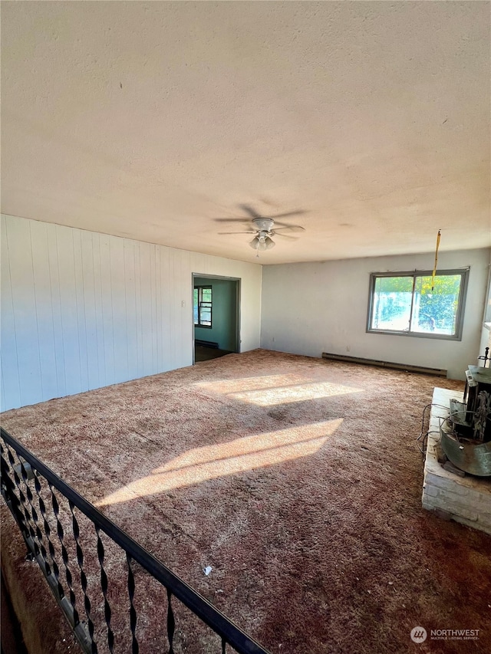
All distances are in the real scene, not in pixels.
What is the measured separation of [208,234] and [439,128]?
9.75 feet

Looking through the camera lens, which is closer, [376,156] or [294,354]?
[376,156]

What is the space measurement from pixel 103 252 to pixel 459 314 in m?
6.28

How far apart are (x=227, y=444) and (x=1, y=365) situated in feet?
9.74

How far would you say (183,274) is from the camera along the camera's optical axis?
554 cm

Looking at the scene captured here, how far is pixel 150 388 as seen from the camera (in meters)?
4.39

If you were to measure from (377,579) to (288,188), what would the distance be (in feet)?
8.77

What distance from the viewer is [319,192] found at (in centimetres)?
237

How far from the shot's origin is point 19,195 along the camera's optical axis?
2.59 meters

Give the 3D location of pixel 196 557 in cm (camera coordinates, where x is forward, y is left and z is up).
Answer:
(155, 28, -133)

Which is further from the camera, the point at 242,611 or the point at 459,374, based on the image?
the point at 459,374

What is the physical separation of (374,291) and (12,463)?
6227 mm

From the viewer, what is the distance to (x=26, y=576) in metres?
1.46

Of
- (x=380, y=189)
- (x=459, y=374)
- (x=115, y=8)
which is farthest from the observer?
(x=459, y=374)

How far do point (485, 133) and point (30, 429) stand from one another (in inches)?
177

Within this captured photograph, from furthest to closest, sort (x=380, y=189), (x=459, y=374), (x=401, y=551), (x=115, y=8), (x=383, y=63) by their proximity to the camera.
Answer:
(x=459, y=374) > (x=380, y=189) > (x=401, y=551) > (x=383, y=63) > (x=115, y=8)

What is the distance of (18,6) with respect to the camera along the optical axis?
0.88 metres

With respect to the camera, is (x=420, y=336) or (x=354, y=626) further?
(x=420, y=336)

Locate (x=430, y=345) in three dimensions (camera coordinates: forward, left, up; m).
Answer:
(5.30, -3.62, -0.36)

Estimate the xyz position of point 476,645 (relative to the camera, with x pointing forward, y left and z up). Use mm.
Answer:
(1180, -1010, -1394)

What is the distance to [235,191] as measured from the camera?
235 cm

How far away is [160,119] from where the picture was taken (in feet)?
4.67

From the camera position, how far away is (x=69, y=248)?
3.86 meters
